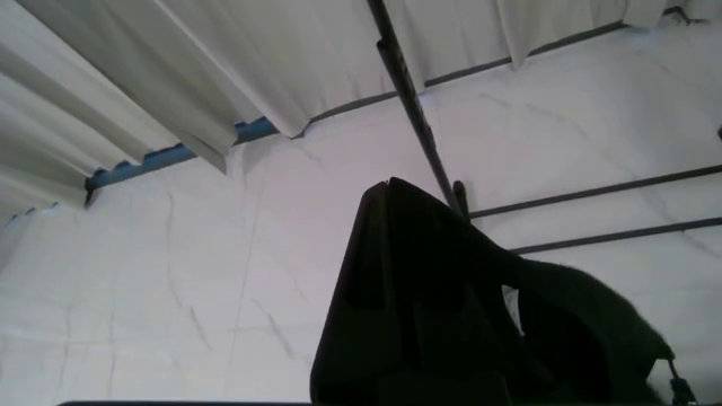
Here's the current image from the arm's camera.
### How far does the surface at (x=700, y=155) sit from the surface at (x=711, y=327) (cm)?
Looks like 46.0 centimetres.

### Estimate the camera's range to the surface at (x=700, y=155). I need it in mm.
Somewhere near 967 millimetres.

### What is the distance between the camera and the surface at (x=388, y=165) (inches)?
Roughly 53.6 inches.

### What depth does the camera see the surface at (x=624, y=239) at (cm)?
It's roughly 94.2 centimetres from the lens.

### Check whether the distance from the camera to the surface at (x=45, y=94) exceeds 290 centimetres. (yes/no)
no

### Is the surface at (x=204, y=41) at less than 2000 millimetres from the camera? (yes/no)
yes

